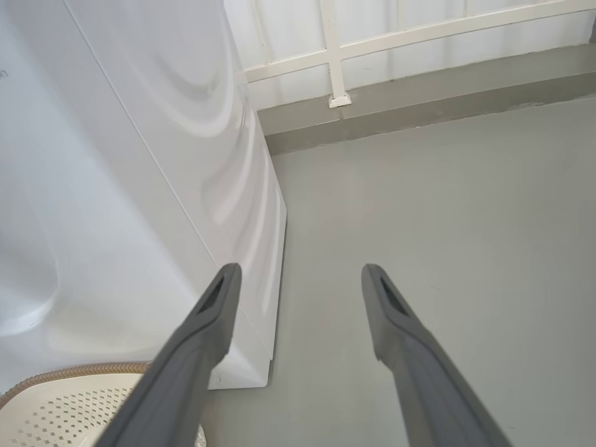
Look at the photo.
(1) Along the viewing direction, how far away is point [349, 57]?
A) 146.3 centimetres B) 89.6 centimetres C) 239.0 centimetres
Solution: B
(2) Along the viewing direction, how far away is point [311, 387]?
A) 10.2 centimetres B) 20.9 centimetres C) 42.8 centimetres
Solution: C
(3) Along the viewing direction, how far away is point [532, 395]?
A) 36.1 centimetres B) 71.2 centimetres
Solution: A
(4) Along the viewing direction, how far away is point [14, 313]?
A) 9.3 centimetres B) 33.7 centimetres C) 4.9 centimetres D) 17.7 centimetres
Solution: B
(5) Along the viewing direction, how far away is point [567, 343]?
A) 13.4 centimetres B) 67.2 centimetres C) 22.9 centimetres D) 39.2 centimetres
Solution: D
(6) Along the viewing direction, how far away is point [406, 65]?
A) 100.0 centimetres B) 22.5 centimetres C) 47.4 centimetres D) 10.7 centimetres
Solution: A
